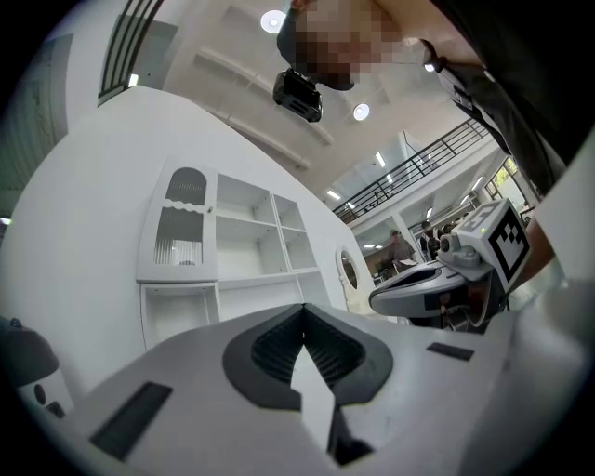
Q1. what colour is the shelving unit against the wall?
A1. The shelving unit is white.

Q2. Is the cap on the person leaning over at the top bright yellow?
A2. No, the cap is dark.

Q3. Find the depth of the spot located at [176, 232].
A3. 0.45 metres

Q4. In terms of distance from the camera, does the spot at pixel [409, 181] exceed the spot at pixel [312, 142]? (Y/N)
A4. N

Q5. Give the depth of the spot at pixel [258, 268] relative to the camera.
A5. 0.93 metres

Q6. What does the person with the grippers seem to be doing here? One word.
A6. Demonstrating

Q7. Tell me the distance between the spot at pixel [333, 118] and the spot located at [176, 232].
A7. 5.28 metres

